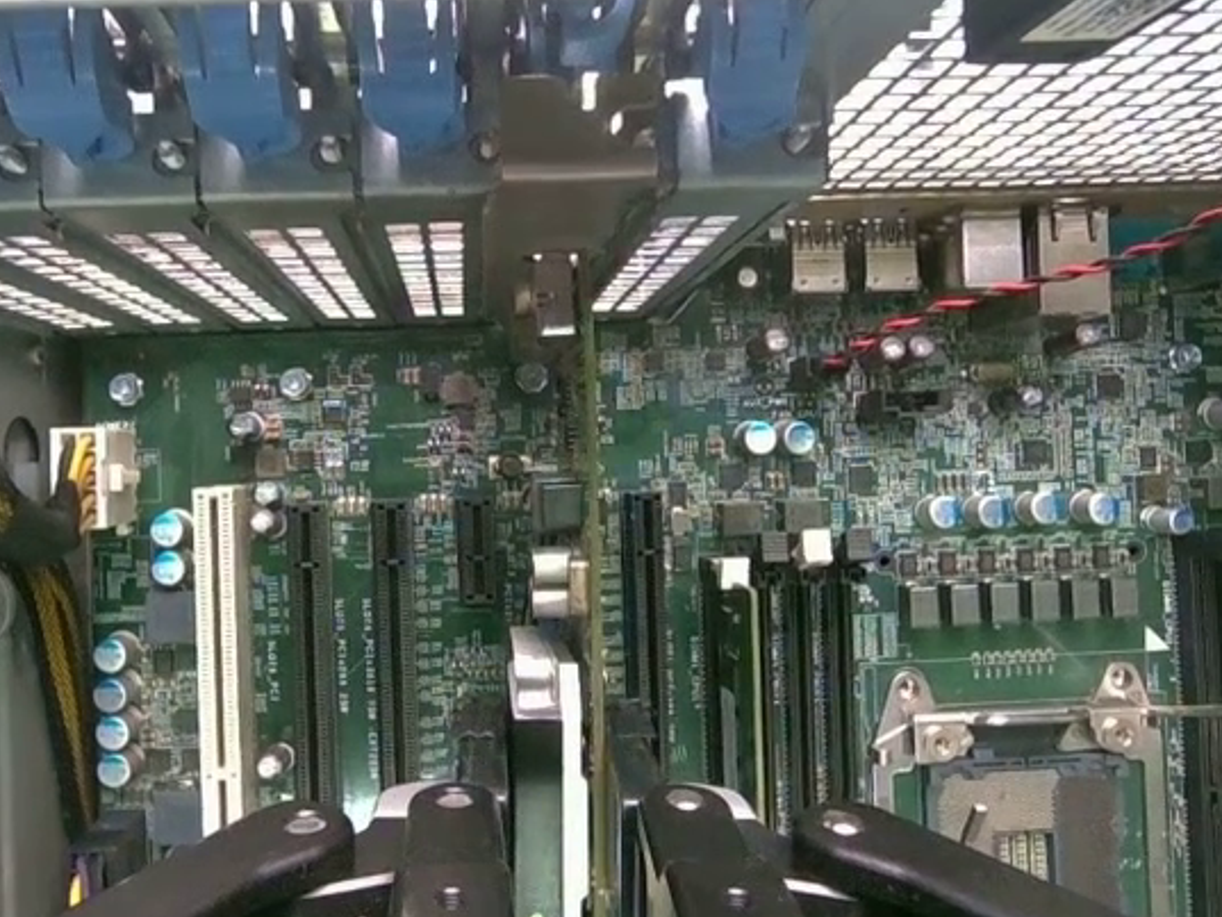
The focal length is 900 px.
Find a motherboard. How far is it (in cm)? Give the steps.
Position in the image: (886, 565)
Edges: (139, 512), (1185, 594)
Apparent span = sqrt((1185 - 139)^2 + (594 - 512)^2) = 1049 px
True span ≈ 26.6 cm
Distance = focal length * true span / apparent span = 900 * 26.6 / 1049 = 22.8 cm
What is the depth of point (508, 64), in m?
0.114
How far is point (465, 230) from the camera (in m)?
0.136
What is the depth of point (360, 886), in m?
0.096
